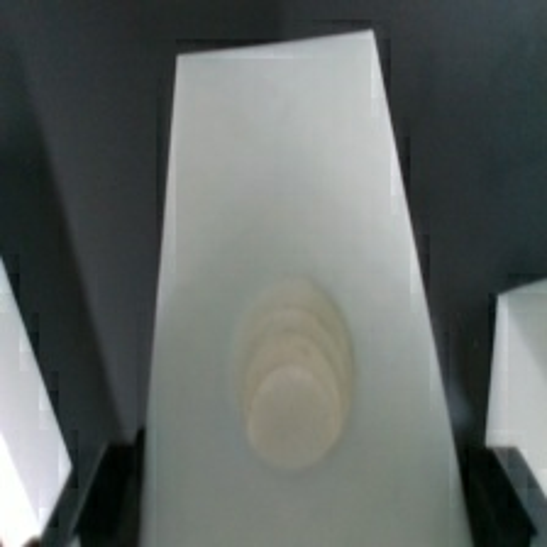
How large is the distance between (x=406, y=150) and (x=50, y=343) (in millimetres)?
176

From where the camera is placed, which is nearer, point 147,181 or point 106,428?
point 147,181

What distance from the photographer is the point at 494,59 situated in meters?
0.160

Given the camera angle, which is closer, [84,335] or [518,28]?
[518,28]

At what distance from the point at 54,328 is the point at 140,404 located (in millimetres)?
46

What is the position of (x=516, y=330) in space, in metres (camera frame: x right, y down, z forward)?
(0.115, 0.017, 0.186)

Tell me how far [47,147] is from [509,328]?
217 mm

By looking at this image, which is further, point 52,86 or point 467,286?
point 467,286

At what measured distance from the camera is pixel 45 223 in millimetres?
171

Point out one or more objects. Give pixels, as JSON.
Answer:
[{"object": "block", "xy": [282, 220]}]

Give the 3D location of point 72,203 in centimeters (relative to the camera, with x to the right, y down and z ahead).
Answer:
(-8.9, -1.6, 16.9)

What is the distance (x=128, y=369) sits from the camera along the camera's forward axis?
7.73 inches

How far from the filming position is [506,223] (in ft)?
0.598

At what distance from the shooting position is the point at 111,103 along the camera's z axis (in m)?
0.157

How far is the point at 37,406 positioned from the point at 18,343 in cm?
2.2

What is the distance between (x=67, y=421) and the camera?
20.4 cm

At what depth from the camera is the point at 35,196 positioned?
0.167 meters

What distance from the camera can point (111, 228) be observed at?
0.173 meters
